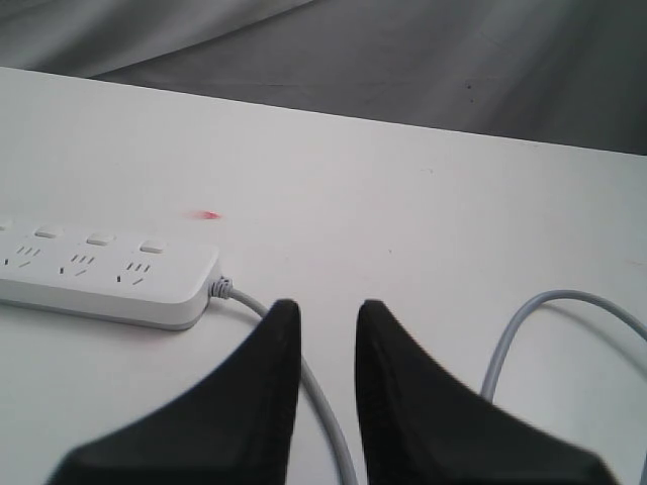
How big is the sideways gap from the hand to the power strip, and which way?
13.8 cm left
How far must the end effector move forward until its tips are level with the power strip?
21.8 cm
